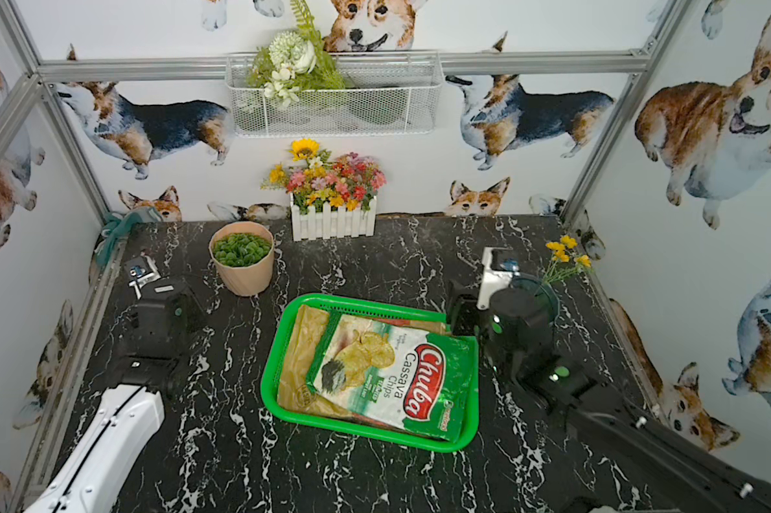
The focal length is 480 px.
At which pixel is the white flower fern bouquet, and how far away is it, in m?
(294, 63), 0.799 m
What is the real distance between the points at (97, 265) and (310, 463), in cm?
72.6
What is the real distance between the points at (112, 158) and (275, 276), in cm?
46.7
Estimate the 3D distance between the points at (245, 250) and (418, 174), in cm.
45.7
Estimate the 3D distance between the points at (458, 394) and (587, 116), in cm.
68.8
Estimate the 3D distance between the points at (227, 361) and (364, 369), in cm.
29.5
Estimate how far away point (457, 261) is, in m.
1.16
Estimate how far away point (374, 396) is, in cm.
84.7
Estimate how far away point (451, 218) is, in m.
1.26
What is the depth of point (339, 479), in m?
0.84
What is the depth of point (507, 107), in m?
1.05
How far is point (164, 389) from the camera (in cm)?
58.5
